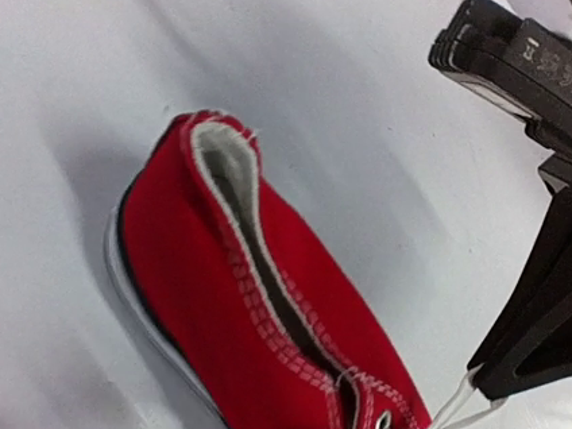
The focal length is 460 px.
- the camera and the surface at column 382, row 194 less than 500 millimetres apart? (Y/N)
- Y
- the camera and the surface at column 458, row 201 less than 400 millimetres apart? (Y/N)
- Y
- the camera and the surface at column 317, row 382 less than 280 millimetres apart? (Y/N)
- Y
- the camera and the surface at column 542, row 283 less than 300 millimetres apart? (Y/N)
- Y
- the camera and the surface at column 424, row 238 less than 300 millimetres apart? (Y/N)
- Y
